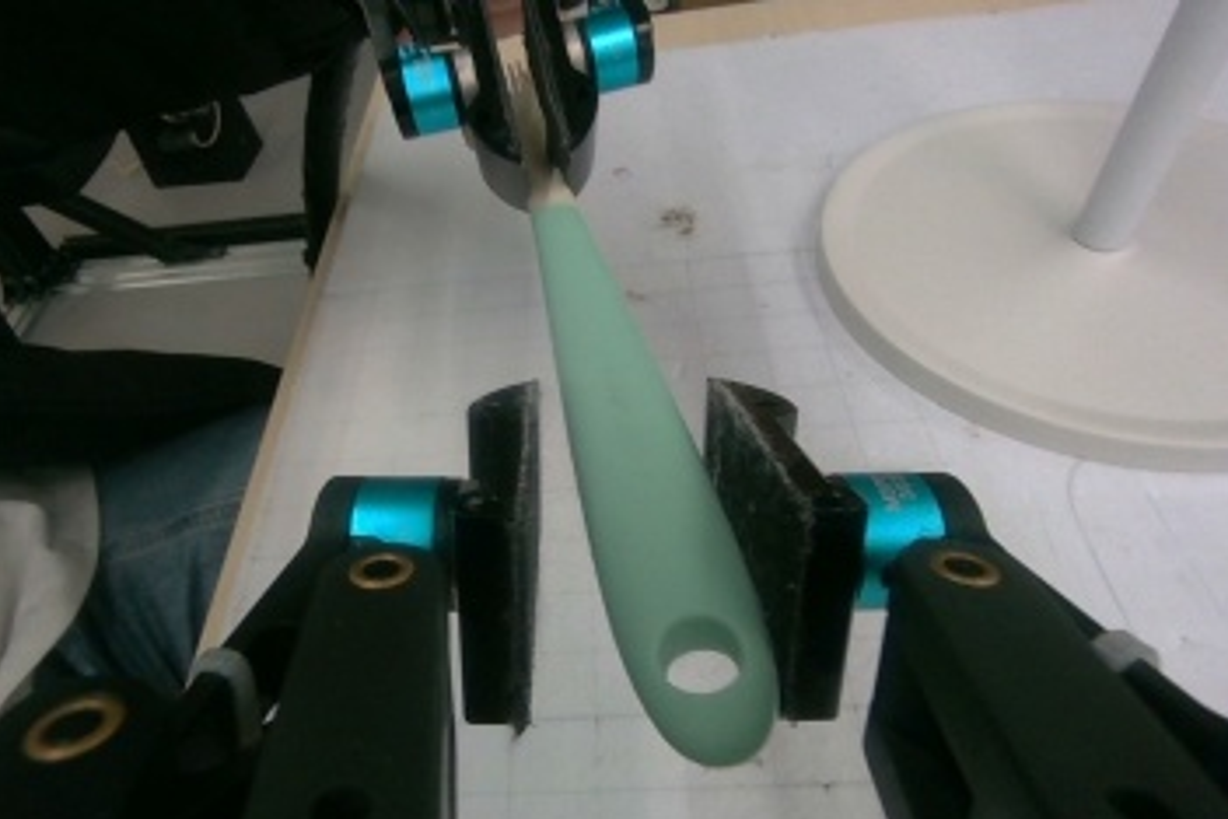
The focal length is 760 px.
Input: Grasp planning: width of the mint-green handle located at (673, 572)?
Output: 0.6 in
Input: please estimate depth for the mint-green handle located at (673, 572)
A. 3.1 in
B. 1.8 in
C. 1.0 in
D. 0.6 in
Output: A
